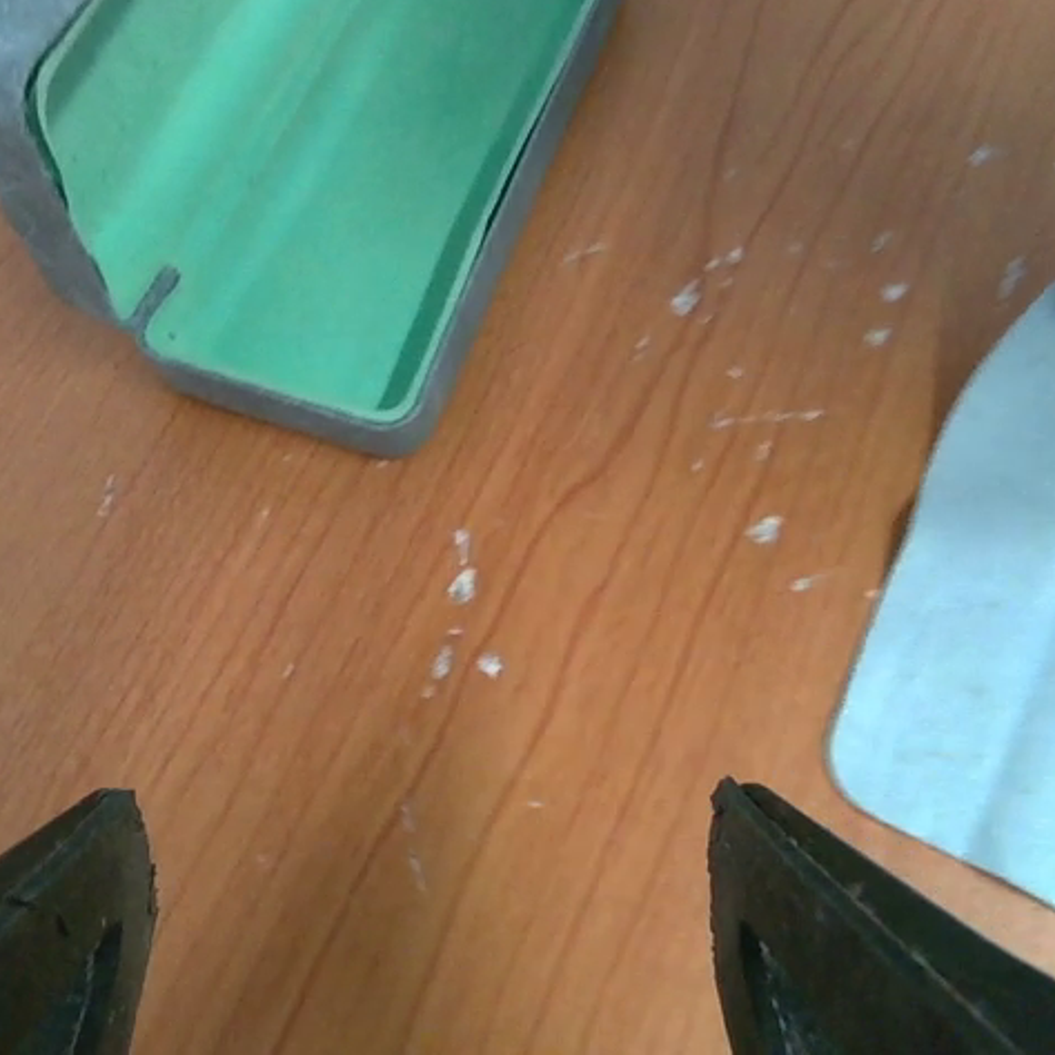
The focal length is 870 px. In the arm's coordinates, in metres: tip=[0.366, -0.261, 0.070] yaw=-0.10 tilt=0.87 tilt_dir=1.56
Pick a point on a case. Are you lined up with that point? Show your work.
Case: at (279, 181)
Spot straight below the gripper: (465, 873)
Error right in the picture ~ -0.041 m
Error up in the picture ~ 0.154 m
Picture right, in the arm's axes = (cos(yaw), sin(yaw)) = (cos(-0.10), sin(-0.10)) = (0.995, -0.100)
Picture up, in the arm's axes = (-sin(yaw), cos(yaw)) = (0.100, 0.995)
Move = error right * picture right + error up * picture up = -0.041 * (0.995, -0.100) + 0.154 * (0.100, 0.995) = (-0.025, 0.157) m
Goal = tip + move = (0.366, -0.261) + (-0.025, 0.157) = (0.341, -0.104) m
Length of the move = sqrt((-0.025)**2 + 0.157**2) = 0.159 m
Lined up (within 0.02 m)? 0.159 >= 0.02, so no
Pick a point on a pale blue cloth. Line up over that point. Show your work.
Pale blue cloth: at (982, 737)
Spot straight below the gripper: (465, 873)
Error right in the picture ~ 0.089 m
Error up in the picture ~ 0.021 m
Picture right, in the arm's axes = (cos(yaw), sin(yaw)) = (cos(-0.10), sin(-0.10)) = (0.995, -0.100)
Picture up, in the arm's axes = (-sin(yaw), cos(yaw)) = (0.100, 0.995)
Move = error right * picture right + error up * picture up = 0.089 * (0.995, -0.100) + 0.021 * (0.100, 0.995) = (0.091, 0.012) m
Goal = tip + move = (0.366, -0.261) + (0.091, 0.012) = (0.457, -0.249) m
Length of the move = sqrt(0.091**2 + 0.012**2) = 0.092 m
Lined up already (within 0.02 m)? 0.092 >= 0.02, so no
